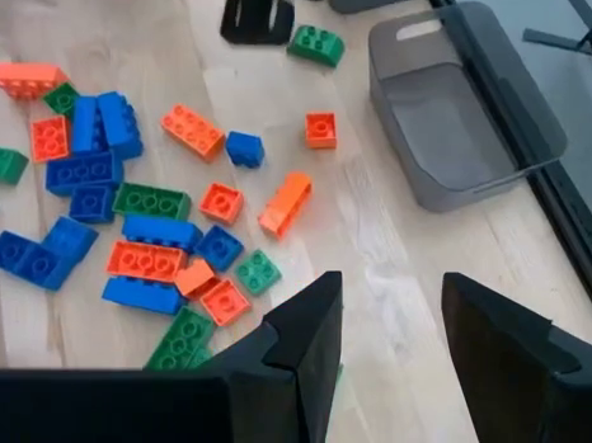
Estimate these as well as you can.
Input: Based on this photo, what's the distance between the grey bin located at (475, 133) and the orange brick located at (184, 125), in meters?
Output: My estimate is 0.320 meters.
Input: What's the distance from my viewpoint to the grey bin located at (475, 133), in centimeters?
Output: Around 47.3 centimeters.
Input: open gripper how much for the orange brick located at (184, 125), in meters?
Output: Somewhere near 0.034 meters.
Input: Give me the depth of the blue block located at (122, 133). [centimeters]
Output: 41.0 centimeters.
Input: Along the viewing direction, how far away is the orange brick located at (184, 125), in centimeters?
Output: Roughly 43.0 centimeters.
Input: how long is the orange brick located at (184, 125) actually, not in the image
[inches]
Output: My estimate is 2.7 inches.
